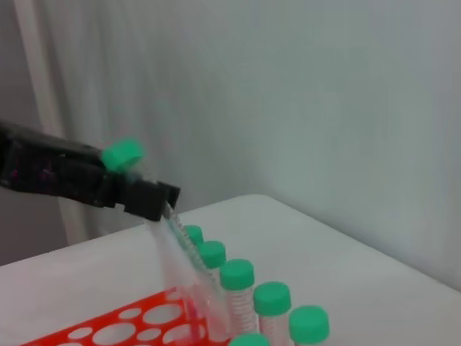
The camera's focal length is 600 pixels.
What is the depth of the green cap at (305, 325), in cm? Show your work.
Physical span ≈ 1.9 cm
Opposite edges: (289, 325), (329, 325)
Span in the image = 329 - 289 = 40 px
Distance = focal length · physical span / span in the image = 600 · 1.9 / 40 = 28.5 cm
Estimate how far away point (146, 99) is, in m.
0.98
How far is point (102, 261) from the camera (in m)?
0.56
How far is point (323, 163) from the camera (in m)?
0.63
